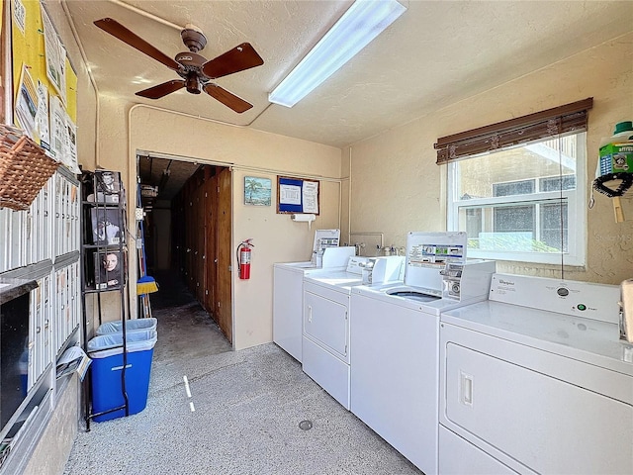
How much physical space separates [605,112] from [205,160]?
3.21 meters

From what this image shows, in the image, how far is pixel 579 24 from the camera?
1530mm

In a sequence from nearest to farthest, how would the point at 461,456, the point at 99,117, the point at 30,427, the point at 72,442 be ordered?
1. the point at 30,427
2. the point at 461,456
3. the point at 72,442
4. the point at 99,117

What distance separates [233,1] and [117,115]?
180 cm

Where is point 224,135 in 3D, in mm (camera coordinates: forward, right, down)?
(3027, -1018, -1127)

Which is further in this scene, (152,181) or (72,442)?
(152,181)

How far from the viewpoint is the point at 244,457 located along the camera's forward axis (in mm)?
1705

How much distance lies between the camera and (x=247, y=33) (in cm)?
165

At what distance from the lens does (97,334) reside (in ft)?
7.43

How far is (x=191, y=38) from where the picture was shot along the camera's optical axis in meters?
1.57

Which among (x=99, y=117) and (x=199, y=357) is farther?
(x=199, y=357)

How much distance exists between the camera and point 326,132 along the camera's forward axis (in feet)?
10.7

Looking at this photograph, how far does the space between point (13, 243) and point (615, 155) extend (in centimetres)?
273

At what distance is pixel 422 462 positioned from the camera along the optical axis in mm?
1574

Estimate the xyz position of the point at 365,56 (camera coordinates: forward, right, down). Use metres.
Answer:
(1.83, 0.33, -1.20)

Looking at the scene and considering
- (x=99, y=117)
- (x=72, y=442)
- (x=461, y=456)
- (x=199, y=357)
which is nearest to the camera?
(x=461, y=456)

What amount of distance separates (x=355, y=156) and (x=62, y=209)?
297 cm

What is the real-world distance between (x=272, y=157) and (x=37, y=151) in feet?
8.63

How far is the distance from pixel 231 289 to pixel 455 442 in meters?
2.50

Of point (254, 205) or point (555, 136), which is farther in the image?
point (254, 205)

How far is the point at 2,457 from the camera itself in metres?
0.89

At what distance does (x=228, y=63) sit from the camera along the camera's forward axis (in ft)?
4.98

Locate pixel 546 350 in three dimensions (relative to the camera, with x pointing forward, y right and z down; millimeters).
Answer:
(1143, 955, 470)
